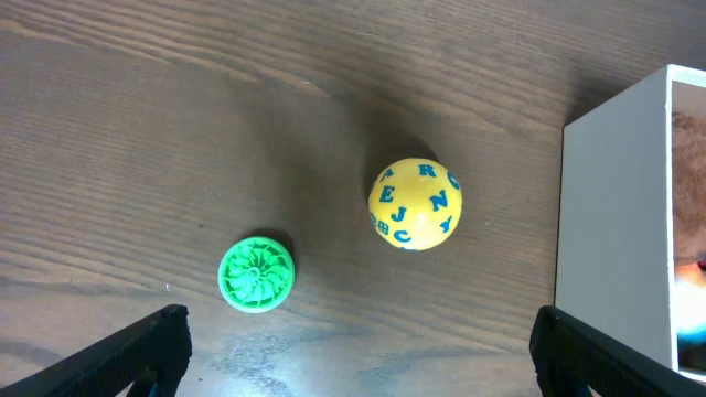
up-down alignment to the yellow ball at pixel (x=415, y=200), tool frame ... Down 2.9 cm
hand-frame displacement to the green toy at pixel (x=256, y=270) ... Left 6.7 cm / down 8.0 cm / forward 12.9 cm
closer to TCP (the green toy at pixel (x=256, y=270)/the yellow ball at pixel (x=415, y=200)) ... The yellow ball
